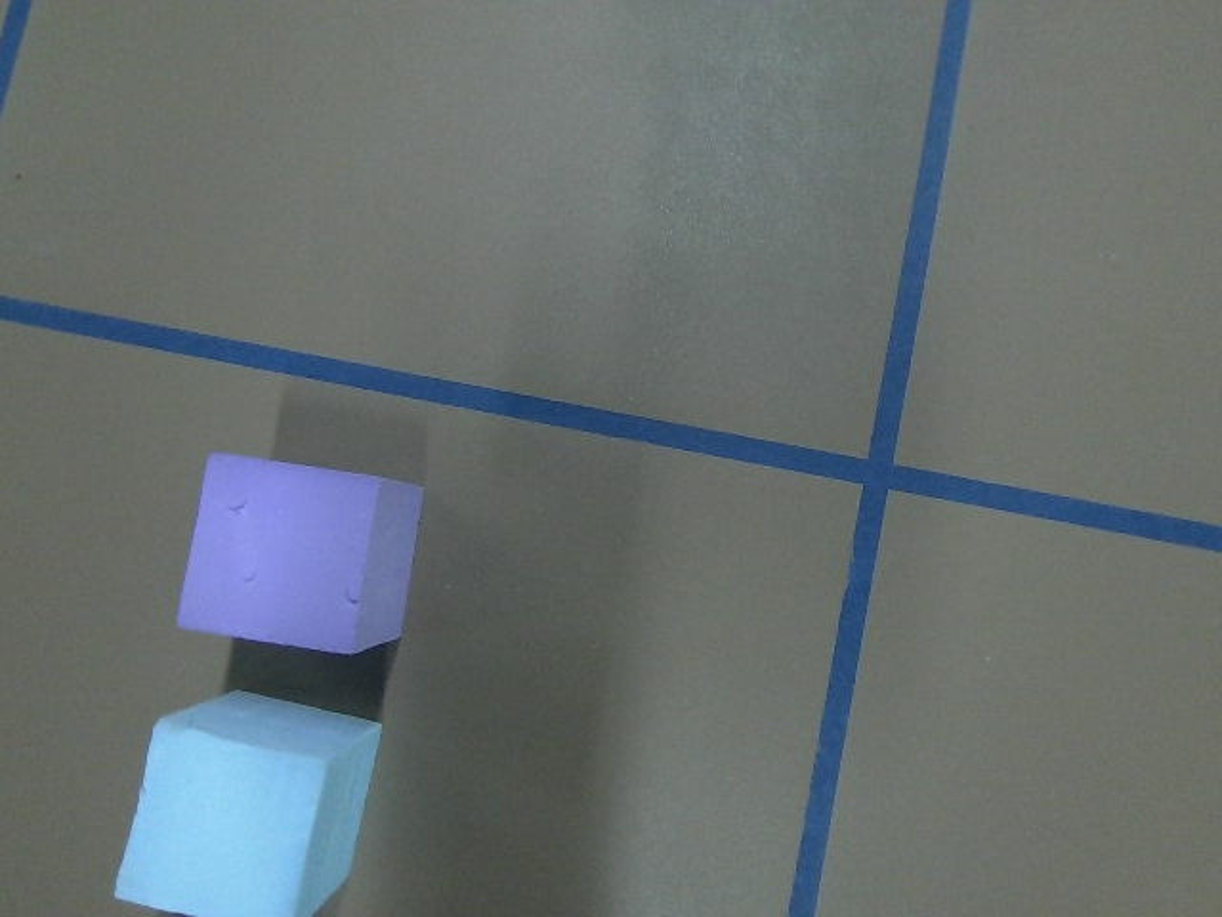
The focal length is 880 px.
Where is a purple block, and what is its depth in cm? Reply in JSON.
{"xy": [302, 549], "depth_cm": 30.0}
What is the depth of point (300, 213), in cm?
37.4
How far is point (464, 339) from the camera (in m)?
0.37
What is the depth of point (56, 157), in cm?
37.9
